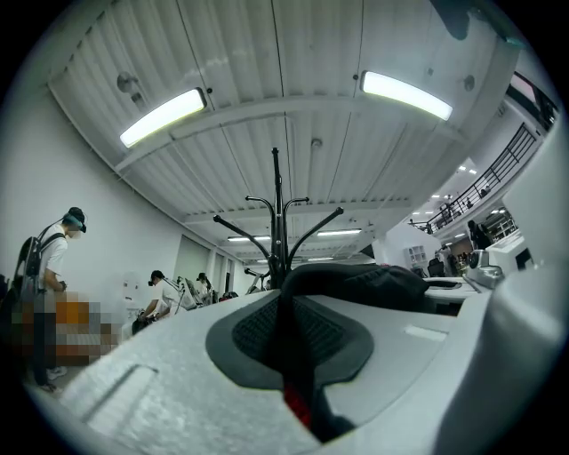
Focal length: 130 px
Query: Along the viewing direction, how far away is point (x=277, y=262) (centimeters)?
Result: ~36.5cm.
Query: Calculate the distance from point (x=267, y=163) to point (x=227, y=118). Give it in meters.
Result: ~0.835m.
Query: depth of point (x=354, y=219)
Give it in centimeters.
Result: ~333.5cm.
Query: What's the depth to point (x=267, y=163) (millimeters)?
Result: ~1815mm.
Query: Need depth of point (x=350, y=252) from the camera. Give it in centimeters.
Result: ~437.4cm.
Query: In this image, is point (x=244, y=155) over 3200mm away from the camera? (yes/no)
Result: No.
